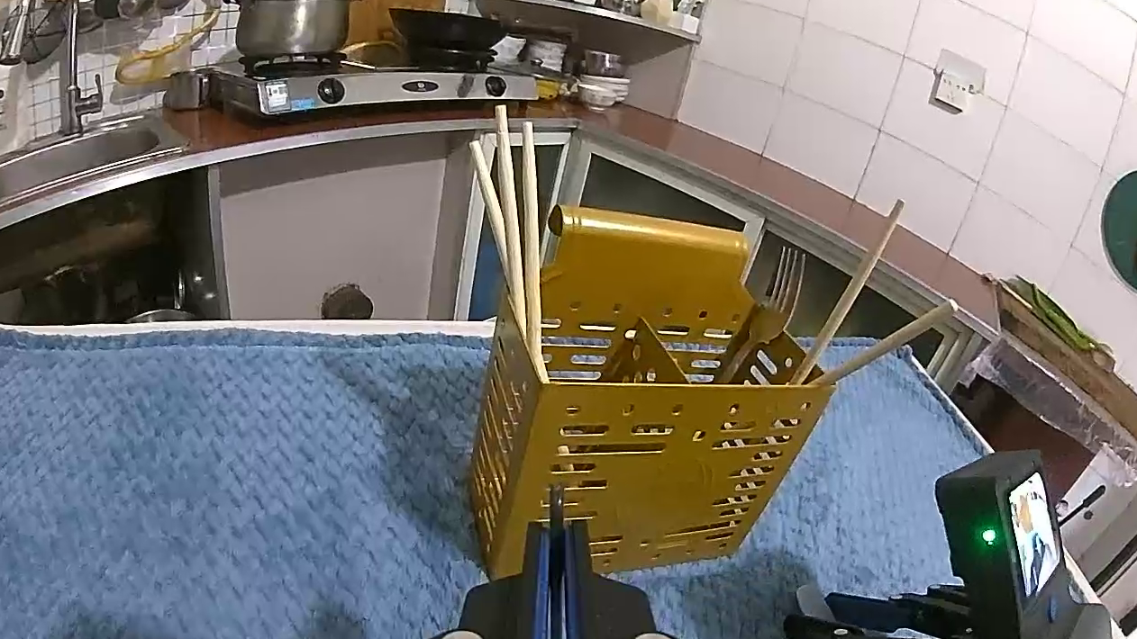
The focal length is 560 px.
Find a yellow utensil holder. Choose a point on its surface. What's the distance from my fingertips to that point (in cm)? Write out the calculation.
Where the fingertips would meet: at (553, 548), depth ≈ 13.1 cm
Yellow utensil holder: at (672, 464), depth ≈ 24.4 cm
Ahead = object depth − fingertip depth = 24.4 − 13.1 = 11.3 cm
Right of the fingertips ≈ 5.3 cm
Down from the fingertips ≈ -0.7 cm
Straight-line distance = √(ahead² + right² + down²) = √(11.3² + 5.3² + (-0.7)²) = 12.5 cm
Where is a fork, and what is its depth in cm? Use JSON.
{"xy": [772, 314], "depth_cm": 28.7}
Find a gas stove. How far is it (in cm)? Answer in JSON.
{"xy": [272, 86], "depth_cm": 76.8}
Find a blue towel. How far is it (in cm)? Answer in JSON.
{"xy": [112, 534], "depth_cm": 22.5}
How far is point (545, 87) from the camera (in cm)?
138.8
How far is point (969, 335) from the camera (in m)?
0.846
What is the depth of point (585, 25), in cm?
159.5
